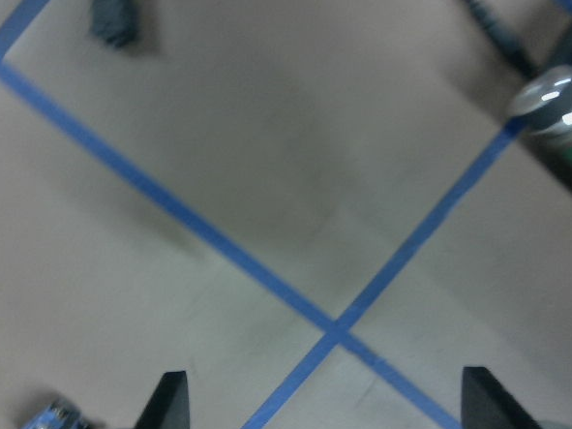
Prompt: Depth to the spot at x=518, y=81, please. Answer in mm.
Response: Approx. 259 mm.

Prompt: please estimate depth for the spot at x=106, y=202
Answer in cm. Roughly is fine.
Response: Approx. 25 cm.

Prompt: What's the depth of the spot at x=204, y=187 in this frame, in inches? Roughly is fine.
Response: Approx. 10 in.

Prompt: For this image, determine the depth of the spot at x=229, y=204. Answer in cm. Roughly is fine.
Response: Approx. 25 cm.

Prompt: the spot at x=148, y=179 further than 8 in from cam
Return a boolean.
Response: True

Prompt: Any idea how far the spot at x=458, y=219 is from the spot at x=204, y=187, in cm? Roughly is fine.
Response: Approx. 15 cm.

